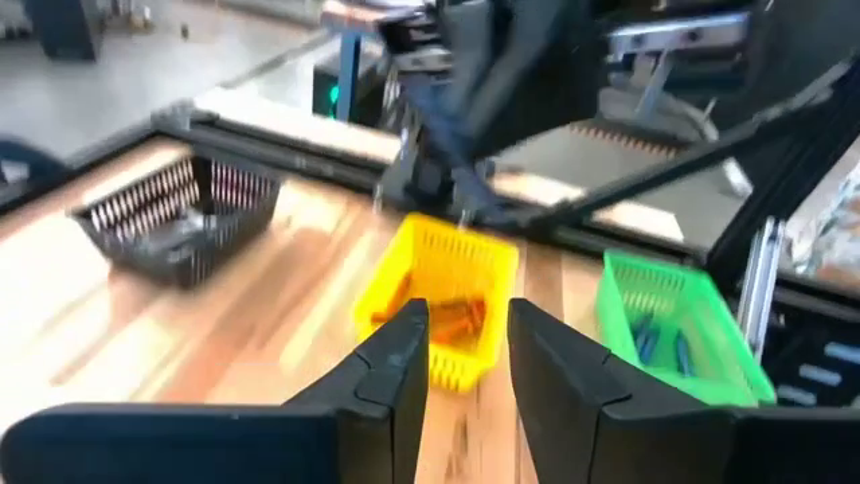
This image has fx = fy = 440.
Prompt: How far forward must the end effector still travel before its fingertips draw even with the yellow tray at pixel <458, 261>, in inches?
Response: Approx. 12.3 inches.

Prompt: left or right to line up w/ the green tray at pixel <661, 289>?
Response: Right, I think.

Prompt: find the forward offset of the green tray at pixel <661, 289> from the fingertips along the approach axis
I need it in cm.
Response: 31.5 centimeters or so.

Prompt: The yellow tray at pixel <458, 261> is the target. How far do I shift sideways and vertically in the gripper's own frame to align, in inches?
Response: Shift 0.6 inches to the right and 4.3 inches down.

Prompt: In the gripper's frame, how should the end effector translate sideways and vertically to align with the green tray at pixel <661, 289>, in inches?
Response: To line the gripper up with the green tray at pixel <661, 289> in its own frame, it should move 9.0 inches to the right and 5.6 inches down.

